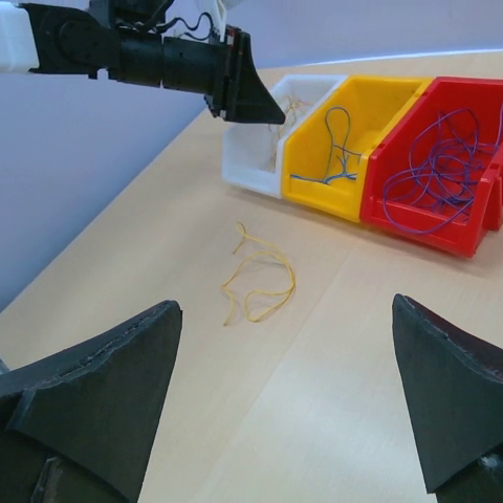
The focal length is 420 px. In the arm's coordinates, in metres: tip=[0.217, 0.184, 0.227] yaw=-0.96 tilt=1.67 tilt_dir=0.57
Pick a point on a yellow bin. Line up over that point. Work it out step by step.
Yellow bin: pixel (326, 152)
Spot straight below the gripper: (410, 482)
Error right in the image ≈ -0.022 m
Error up in the image ≈ 0.370 m
Image right, in the arm's axes = (cos(yaw), sin(yaw)) = (cos(-0.96), sin(-0.96)) = (0.574, -0.819)
Image up, in the arm's axes = (-sin(yaw), cos(yaw)) = (0.819, 0.574)
Move = error right × image right + error up × image up = -0.022 × (0.574, -0.819) + 0.370 × (0.819, 0.574) = (0.290, 0.230) m
New position = tip + move = (0.217, 0.184) + (0.290, 0.230) = (0.507, 0.414) m
Length of the move = √(0.290² + 0.230²) = 0.370 m
Lined up before the move (within 0.02 m)? 0.370 ≥ 0.02, so no
